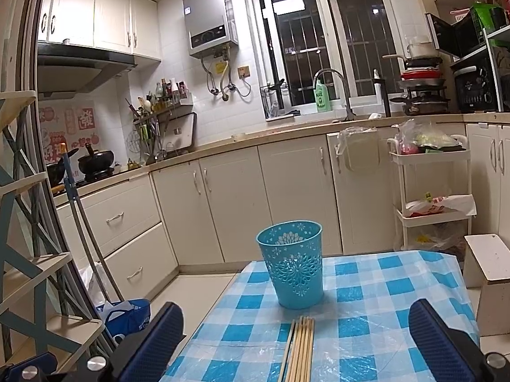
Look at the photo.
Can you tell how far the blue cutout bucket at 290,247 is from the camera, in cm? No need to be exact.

around 51 centimetres

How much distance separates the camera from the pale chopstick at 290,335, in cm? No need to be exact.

around 49 centimetres

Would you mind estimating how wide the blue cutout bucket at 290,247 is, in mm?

around 112 millimetres

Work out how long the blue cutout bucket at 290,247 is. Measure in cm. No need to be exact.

around 19 centimetres

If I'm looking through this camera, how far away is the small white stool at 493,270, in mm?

around 790 millimetres

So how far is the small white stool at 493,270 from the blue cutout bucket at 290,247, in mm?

around 768 millimetres

